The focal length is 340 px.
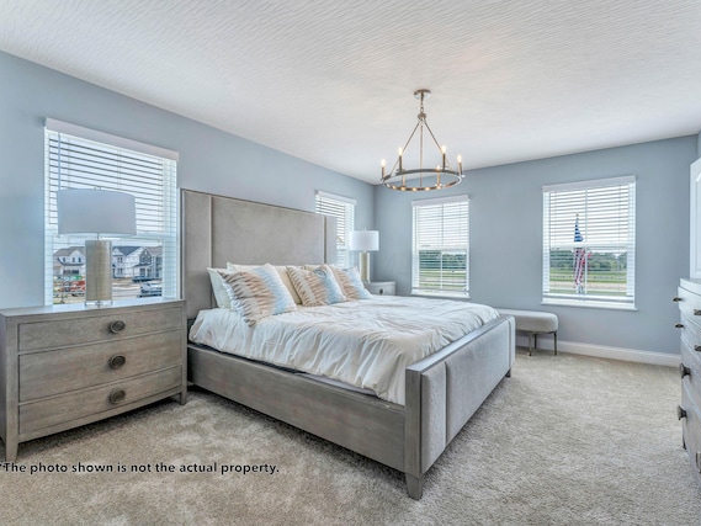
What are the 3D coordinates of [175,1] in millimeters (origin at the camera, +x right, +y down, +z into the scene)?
(-898, -1343, 1769)

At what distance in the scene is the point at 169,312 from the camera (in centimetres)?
258

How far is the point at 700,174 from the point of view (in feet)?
9.29

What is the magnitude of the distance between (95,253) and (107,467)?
1.34 meters

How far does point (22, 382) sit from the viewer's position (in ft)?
6.36

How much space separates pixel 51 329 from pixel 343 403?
69.8 inches

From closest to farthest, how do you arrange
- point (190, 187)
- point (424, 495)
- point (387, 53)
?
point (424, 495)
point (387, 53)
point (190, 187)

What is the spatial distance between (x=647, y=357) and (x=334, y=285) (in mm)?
3585

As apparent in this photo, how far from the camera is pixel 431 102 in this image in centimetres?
284

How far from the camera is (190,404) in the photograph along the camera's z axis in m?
2.70

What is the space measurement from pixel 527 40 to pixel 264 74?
67.8 inches

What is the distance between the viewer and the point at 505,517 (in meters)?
1.51

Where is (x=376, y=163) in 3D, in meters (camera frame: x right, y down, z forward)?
(0.35, -1.34, 4.61)

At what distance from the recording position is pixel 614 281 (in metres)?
4.04

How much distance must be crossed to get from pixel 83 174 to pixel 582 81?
12.4ft

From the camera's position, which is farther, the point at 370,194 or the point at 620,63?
the point at 370,194

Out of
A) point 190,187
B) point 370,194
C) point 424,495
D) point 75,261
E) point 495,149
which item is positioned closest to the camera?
point 424,495

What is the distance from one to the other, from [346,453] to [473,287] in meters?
3.52

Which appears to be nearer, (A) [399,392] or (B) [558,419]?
(A) [399,392]

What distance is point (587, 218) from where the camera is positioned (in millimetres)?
4148

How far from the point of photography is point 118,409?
2.30 m

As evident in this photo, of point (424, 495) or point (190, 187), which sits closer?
point (424, 495)

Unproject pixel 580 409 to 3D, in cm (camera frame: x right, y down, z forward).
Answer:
(177, 113, 261)
